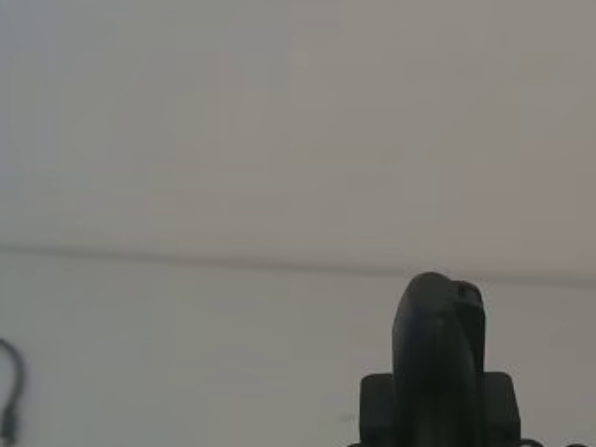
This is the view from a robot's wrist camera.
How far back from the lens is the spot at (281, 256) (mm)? Looks like 664 millimetres.
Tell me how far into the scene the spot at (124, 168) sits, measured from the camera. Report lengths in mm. 674 millimetres from the camera.
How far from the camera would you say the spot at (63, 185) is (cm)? The depth is 70.5 centimetres.
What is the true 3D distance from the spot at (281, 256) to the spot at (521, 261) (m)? Roughly 0.220 metres in a straight line.
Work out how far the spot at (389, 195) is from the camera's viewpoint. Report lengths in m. I'd say 0.600 metres.
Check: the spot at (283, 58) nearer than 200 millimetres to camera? Nope
